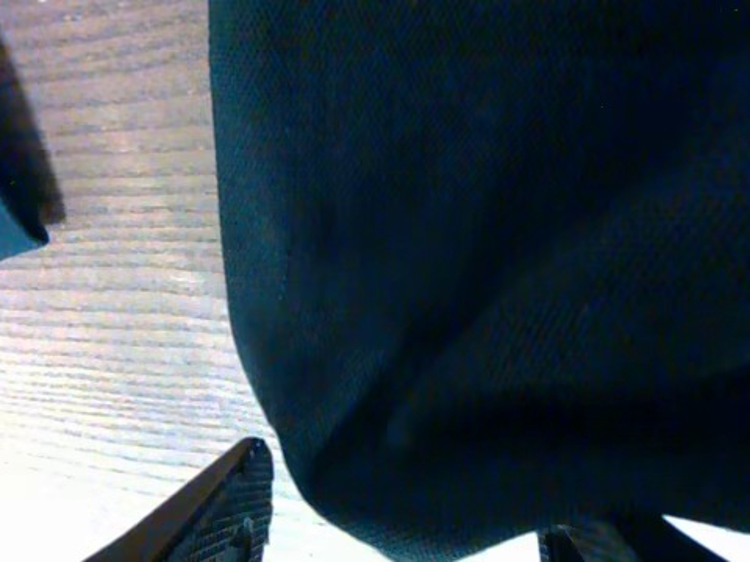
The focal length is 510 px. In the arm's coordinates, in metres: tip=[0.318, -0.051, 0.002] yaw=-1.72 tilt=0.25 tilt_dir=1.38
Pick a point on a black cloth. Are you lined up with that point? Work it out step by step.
Black cloth: at (552, 188)
Where the gripper would land: (386, 461)
Gap right in the image ≈ 0.023 m
Gap up in the image ≈ 0.052 m
Image right, in the arm's axes = (cos(yaw), sin(yaw)) = (cos(-1.72), sin(-1.72)) = (-0.149, -0.989)
Image up, in the arm's axes = (-sin(yaw), cos(yaw)) = (0.989, -0.149)
Move = gap right × image right + gap up × image up = 0.023 × (-0.149, -0.989) + 0.052 × (0.989, -0.149) = (0.048, -0.030) m
New position = tip + move = (0.318, -0.051) + (0.048, -0.030) = (0.366, -0.081) m
Distance to move = √(0.048² + (-0.030)²) = 0.057 m
Lined up (within 0.02 m)? 0.057 ≥ 0.02, so no
